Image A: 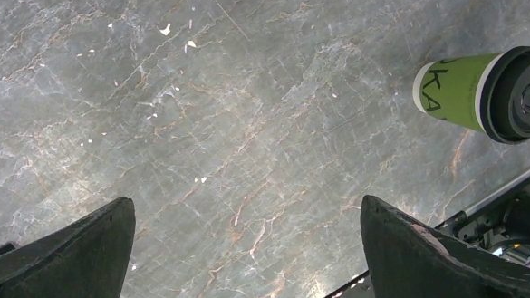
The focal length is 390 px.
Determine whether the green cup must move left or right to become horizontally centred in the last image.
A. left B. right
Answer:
A
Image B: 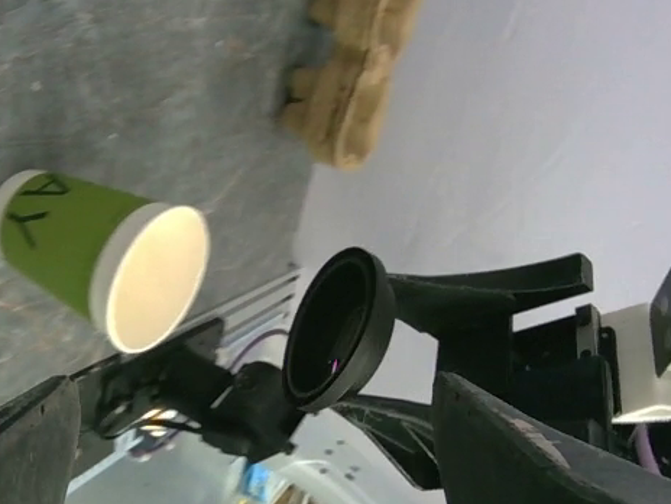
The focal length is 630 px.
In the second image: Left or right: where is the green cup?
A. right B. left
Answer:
B
